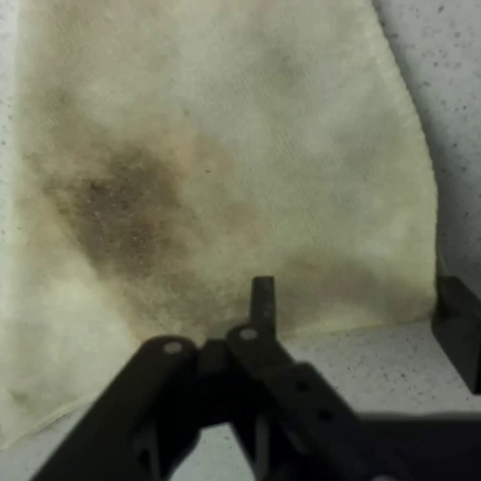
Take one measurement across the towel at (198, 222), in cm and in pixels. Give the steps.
Physical size ≈ 19.0 cm
Endpoints: (9, 222), (435, 222)
Size in the image = 435 − 9 = 426 px
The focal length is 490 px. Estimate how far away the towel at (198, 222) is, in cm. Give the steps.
Depth = focal length × physical size / size in the image = 490 × 19.0 / 426 = 21.9 cm
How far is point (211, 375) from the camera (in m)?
0.116
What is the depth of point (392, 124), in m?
0.181
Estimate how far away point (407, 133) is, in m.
0.181
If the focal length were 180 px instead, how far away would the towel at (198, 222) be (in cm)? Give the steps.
Depth = focal length × physical size / size in the image = 180 × 19.0 / 426 = 8.0 cm
